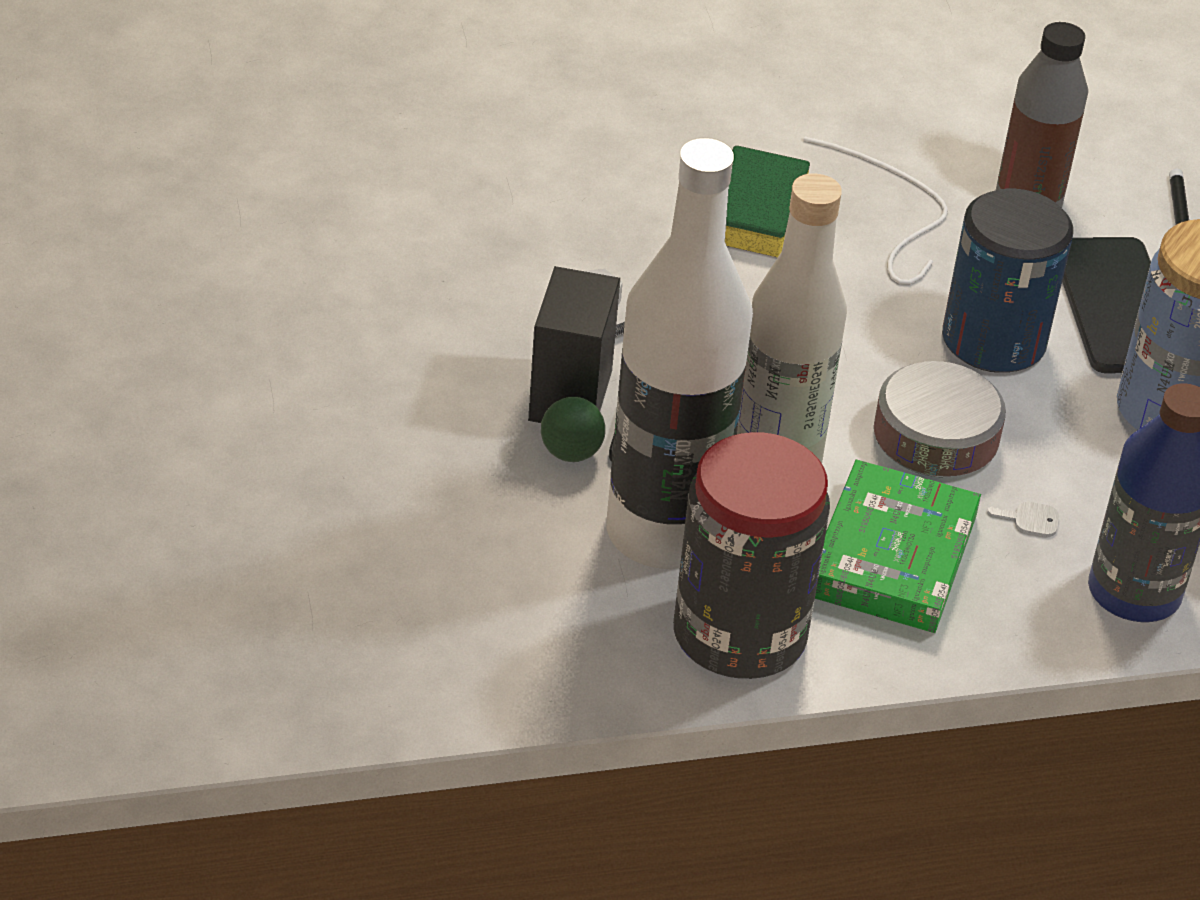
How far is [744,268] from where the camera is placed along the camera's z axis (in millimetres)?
1985

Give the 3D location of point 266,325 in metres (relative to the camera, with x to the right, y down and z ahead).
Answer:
(-0.230, -0.086, 1.907)

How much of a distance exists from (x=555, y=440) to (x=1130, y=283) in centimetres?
46.4

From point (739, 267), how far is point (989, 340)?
197 millimetres

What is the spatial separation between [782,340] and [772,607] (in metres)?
0.18

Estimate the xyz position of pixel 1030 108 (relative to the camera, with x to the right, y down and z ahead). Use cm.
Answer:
(30.8, -24.5, 198.4)

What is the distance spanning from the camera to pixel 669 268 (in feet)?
5.33

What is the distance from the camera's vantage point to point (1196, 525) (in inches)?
67.06

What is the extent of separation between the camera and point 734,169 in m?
2.03

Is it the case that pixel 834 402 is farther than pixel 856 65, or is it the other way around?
pixel 856 65

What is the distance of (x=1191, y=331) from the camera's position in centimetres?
180.4

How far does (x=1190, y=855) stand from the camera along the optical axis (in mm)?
2489

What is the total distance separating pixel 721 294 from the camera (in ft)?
5.34

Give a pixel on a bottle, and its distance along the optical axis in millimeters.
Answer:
(1046, 116), 1982 millimeters

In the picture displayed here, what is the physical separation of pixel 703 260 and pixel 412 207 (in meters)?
0.45

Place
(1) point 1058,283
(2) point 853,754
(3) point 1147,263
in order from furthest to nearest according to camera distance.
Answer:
(2) point 853,754, (3) point 1147,263, (1) point 1058,283

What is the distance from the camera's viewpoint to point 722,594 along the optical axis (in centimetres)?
164.6

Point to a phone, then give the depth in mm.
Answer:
[1106,295], 1976 mm

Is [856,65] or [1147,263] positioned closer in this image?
[1147,263]
